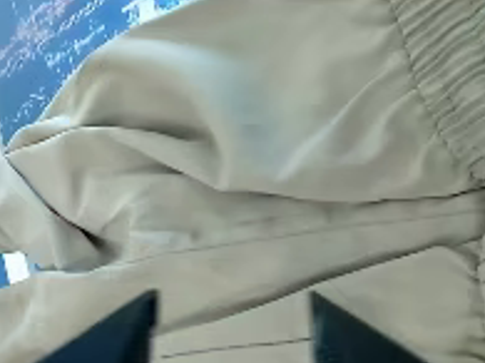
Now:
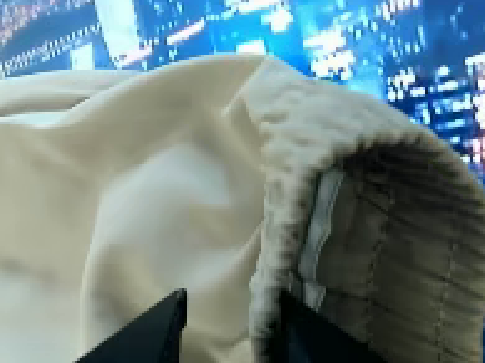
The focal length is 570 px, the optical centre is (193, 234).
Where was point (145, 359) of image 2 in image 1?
on the gripper
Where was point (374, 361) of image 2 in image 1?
on the gripper
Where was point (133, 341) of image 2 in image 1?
on the gripper
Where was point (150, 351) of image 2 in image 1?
on the gripper
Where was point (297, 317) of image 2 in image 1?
on the gripper
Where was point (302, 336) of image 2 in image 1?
on the gripper
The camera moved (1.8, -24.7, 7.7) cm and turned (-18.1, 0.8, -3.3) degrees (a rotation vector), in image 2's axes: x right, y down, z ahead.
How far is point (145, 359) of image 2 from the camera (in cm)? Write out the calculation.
Same point in image 1: it moves with the camera, so can't triangulate
Estimated depth ≈ 12.5 cm
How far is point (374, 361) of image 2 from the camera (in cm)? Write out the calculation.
Same point in image 1: it moves with the camera, so can't triangulate
Estimated depth ≈ 12.4 cm
